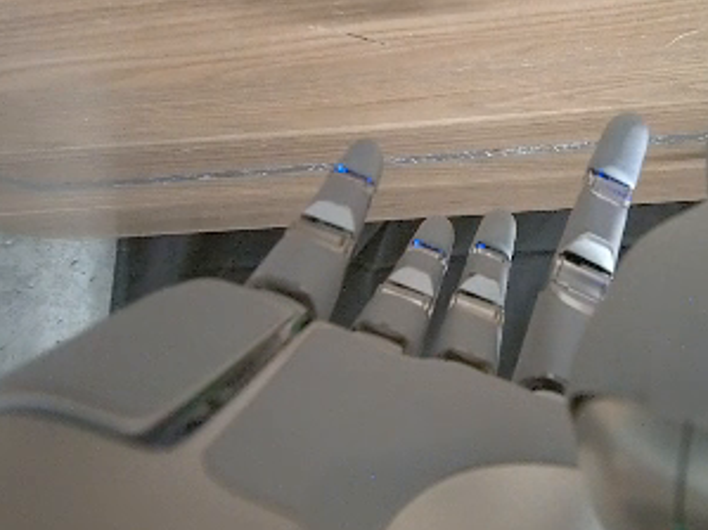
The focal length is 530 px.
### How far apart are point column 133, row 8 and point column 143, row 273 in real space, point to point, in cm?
approx. 66.1 cm

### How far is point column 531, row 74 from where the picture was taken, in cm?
approx. 28.8 cm

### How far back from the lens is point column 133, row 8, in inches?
approx. 10.1 in

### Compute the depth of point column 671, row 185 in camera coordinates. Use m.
approx. 0.509 m

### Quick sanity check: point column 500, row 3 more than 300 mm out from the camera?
no

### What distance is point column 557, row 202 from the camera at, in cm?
approx. 58.9 cm

